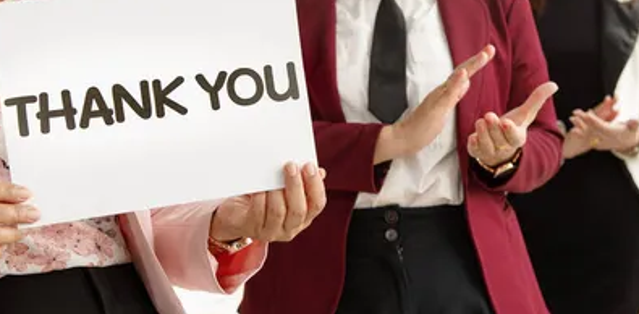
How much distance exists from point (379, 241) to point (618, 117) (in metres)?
1.00

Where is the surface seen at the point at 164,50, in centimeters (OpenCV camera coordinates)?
(-17, -11, 124)

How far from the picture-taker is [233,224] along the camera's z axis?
1.43 m

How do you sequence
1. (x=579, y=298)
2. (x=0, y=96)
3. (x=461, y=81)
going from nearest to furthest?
(x=0, y=96) → (x=461, y=81) → (x=579, y=298)

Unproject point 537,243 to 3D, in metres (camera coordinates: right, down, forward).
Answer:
(0.52, 0.21, 2.81)

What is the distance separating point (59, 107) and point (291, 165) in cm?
26

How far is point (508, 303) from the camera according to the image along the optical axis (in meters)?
1.87

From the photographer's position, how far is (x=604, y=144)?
8.57ft

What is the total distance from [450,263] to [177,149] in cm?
72

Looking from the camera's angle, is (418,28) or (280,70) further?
(418,28)

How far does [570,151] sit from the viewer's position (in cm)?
262

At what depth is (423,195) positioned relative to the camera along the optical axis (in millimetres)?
1839

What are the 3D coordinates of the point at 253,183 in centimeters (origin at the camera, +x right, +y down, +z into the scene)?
(-7, 3, 128)

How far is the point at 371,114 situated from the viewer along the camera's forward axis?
6.10 feet

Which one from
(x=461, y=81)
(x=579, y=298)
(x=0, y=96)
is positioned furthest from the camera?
(x=579, y=298)

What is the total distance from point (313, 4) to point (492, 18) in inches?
11.6

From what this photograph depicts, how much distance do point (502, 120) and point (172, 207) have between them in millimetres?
528

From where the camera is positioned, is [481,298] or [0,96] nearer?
[0,96]

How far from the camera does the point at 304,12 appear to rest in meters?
1.91

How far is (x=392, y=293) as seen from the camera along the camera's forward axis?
1.81 meters

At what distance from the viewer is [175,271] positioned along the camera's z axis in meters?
1.49

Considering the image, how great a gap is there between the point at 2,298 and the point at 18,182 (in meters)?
0.16

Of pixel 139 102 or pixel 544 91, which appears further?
pixel 544 91
